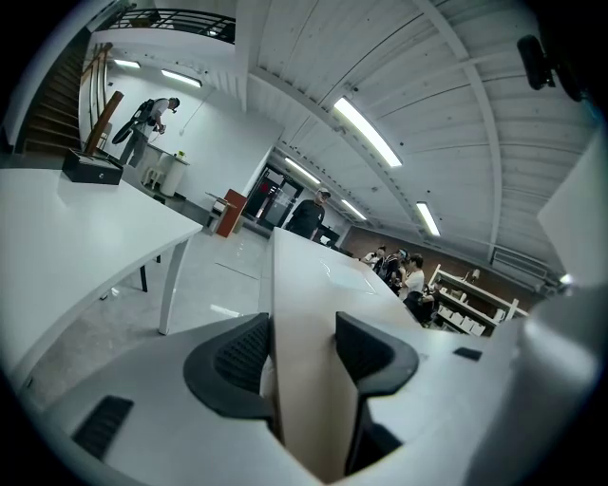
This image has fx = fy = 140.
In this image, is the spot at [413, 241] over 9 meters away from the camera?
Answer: Nope.
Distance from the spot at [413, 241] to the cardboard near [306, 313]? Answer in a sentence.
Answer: distance from the cardboard near [306, 313] to the spot at [413, 241] is roughly 5.8 meters
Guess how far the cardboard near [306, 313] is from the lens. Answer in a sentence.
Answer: From where the picture was taken, the cardboard near [306, 313] is about 0.1 meters away.
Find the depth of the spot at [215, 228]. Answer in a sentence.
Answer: The depth of the spot at [215, 228] is 2.8 meters.
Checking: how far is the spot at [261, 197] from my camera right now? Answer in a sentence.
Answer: The spot at [261, 197] is at a depth of 4.9 meters.
